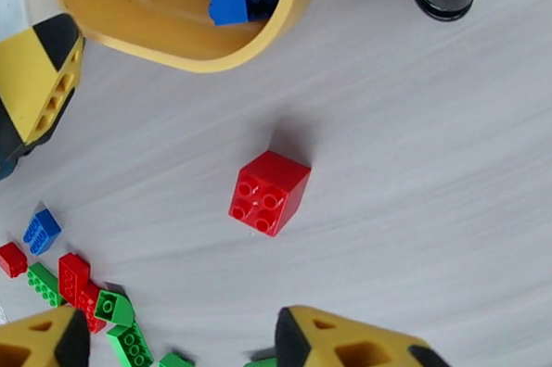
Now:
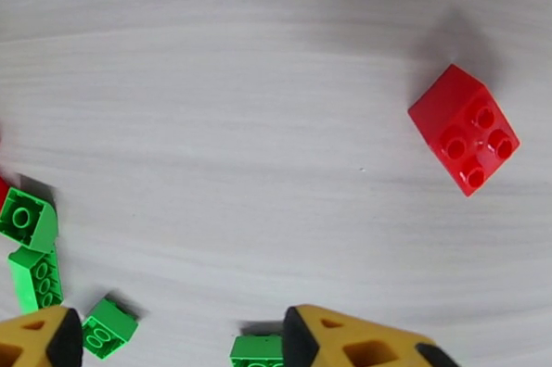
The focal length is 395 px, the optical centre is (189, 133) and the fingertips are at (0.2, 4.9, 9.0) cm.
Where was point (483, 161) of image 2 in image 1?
[261, 214]
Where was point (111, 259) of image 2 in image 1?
[168, 323]
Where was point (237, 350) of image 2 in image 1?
out of view
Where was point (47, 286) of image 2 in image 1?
[137, 350]
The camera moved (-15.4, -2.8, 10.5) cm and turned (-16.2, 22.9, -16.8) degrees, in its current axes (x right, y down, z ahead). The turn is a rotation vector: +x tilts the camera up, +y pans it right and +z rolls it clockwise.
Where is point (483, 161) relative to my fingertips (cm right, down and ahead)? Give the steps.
Same point in image 1: (261, 214)
Lens distortion: too large to triangulate
Depth ≈ 11.0 cm
Right of the camera ≈ 10.7 cm
Down from the camera ≈ 1.0 cm
From the fingertips = (right, down, depth) - fingertips = (10.7, 1.0, 11.0) - (0.2, 4.9, 9.0) = (10.5, -3.9, 2.0) cm
Would the fingertips close on that exact spot? no
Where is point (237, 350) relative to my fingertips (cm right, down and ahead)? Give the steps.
Same point in image 1: out of view, so can't triangulate
Depth ≈ 21.3 cm
Right of the camera ≈ 3.0 cm
Down from the camera ≈ 13.4 cm
From the fingertips = (right, down, depth) - fingertips = (3.0, 13.4, 21.3) - (0.2, 4.9, 9.0) = (2.8, 8.5, 12.3) cm
Would the fingertips close on that exact spot? no
